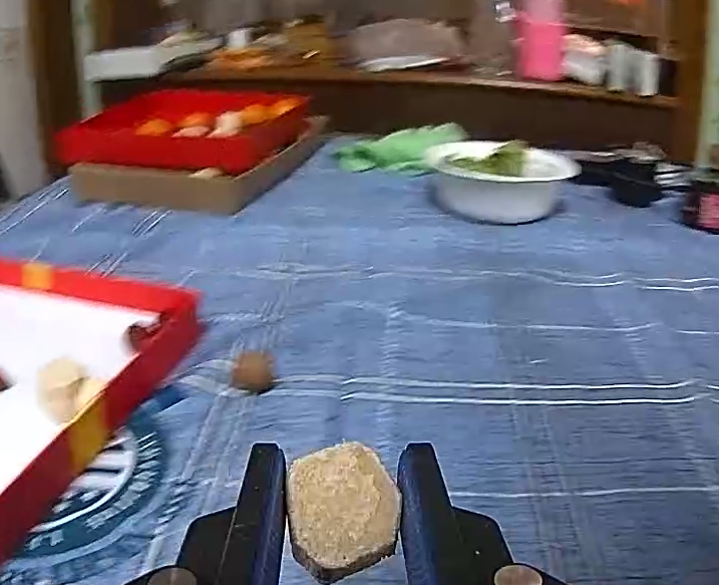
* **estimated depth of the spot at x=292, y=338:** 36.5 cm
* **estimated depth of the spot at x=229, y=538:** 8.5 cm
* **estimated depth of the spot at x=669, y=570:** 20.1 cm
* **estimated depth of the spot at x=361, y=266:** 46.7 cm
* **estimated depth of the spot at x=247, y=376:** 31.3 cm
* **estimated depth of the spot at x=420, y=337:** 37.3 cm
